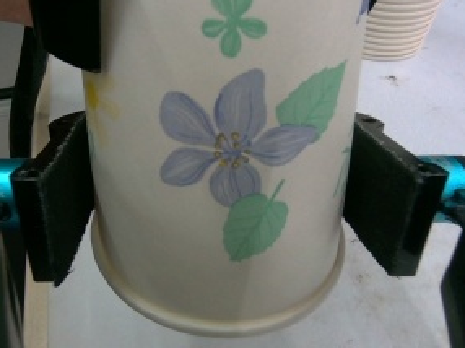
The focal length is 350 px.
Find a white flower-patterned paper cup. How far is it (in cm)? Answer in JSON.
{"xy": [220, 95], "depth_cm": 6.6}
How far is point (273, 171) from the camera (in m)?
0.073
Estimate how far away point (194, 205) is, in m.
0.075
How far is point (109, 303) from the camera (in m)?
0.167
